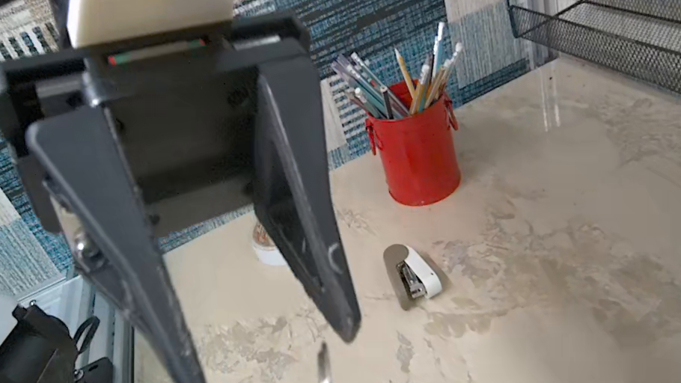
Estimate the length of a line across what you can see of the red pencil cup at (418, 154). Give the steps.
Physical span: about 8.3 cm
Endpoints: (383, 165), (452, 144)
Apparent span = sqrt((452 - 383)^2 + (165 - 144)^2) = 72 px
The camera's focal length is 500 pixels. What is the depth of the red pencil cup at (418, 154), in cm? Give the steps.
Depth = focal length * physical span / apparent span = 500 * 8.3 / 72 = 57.6 cm
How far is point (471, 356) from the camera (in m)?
0.431
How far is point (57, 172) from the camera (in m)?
0.149
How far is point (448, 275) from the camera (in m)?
0.510
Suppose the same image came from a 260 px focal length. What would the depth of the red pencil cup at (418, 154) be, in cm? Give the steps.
Depth = focal length * physical span / apparent span = 260 * 8.3 / 72 = 30.0 cm
